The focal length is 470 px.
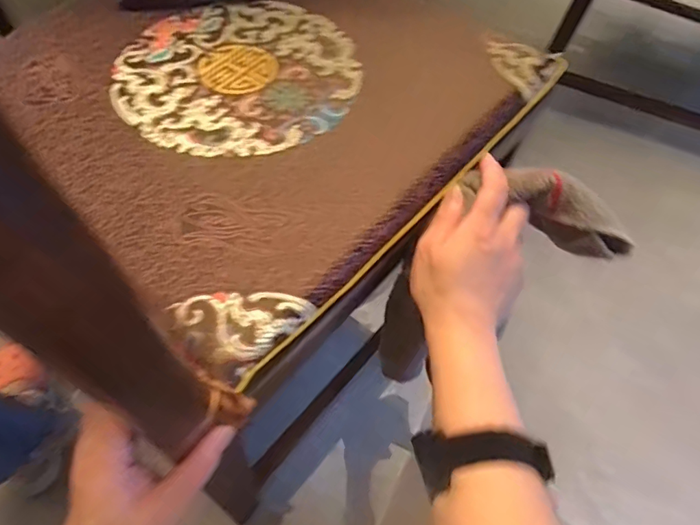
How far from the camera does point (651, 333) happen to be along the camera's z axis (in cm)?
86.7

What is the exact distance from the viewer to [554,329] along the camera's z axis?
88.4 centimetres

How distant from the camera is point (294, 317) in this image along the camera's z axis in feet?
1.052

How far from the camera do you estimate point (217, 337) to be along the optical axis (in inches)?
11.87

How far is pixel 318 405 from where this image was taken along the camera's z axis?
67.4 cm

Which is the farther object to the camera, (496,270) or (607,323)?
(607,323)

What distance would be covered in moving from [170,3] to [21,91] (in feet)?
0.566

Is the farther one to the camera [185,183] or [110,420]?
[185,183]

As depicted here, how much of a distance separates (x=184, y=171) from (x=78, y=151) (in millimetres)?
92

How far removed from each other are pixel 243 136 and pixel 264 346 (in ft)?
0.619

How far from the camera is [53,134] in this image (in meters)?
0.379

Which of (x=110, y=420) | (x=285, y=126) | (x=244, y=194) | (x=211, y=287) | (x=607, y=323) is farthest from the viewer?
(x=607, y=323)

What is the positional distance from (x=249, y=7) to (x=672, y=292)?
96.6 centimetres

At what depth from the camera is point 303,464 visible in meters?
0.688

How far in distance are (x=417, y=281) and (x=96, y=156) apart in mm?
281

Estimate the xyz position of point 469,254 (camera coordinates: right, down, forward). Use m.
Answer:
(0.087, -0.006, 0.352)

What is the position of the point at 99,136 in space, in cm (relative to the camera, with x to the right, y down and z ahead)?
(-21.3, -10.7, 38.2)

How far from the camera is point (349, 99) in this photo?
424 mm

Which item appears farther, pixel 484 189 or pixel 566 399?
pixel 566 399

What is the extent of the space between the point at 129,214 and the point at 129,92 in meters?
0.138

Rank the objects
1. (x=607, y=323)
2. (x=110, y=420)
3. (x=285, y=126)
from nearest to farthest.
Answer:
(x=110, y=420) < (x=285, y=126) < (x=607, y=323)

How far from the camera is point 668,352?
839 millimetres

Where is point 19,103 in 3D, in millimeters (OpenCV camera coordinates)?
(-301, -144, 403)
